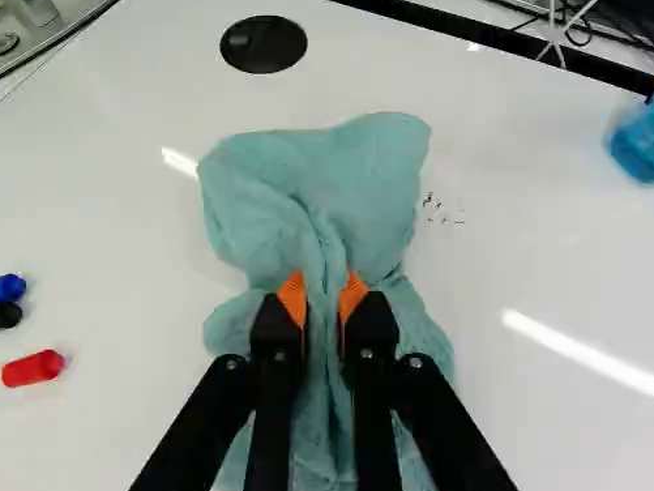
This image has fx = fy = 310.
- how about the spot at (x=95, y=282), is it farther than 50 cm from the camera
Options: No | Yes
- No
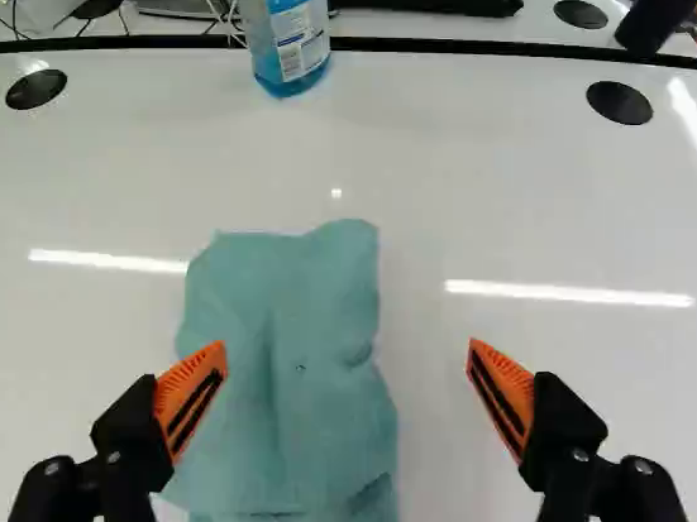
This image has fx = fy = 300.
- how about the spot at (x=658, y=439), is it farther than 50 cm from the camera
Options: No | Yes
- No
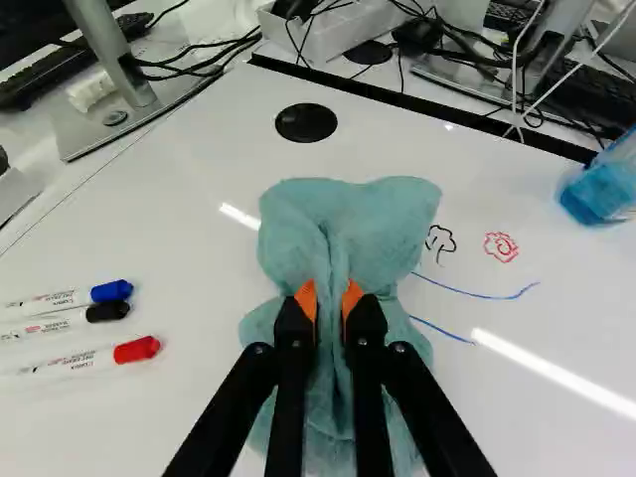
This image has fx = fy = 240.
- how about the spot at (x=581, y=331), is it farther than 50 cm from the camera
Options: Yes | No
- No
